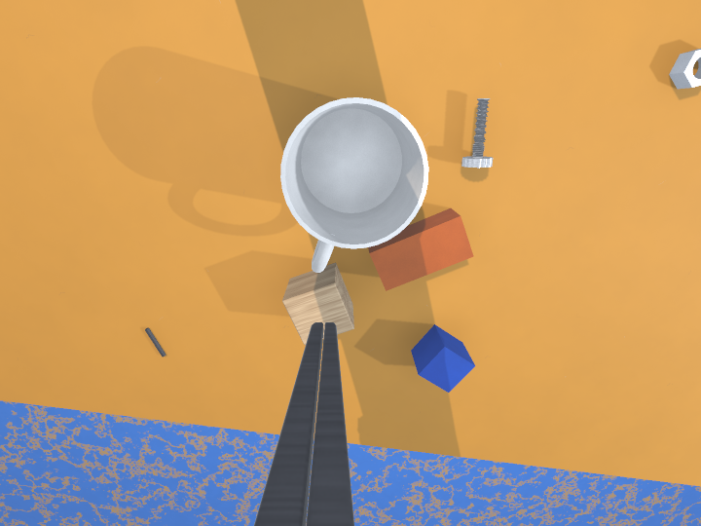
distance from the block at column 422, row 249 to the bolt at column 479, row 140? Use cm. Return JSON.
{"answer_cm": 9.9}
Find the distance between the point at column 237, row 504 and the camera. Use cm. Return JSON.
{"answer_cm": 184.5}
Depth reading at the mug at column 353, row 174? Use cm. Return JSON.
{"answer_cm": 30.3}
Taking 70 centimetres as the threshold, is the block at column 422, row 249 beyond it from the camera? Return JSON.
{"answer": false}
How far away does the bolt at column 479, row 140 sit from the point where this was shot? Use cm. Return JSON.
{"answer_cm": 28.4}
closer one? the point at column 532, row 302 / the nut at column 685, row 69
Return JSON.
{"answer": "nut at column 685, row 69"}
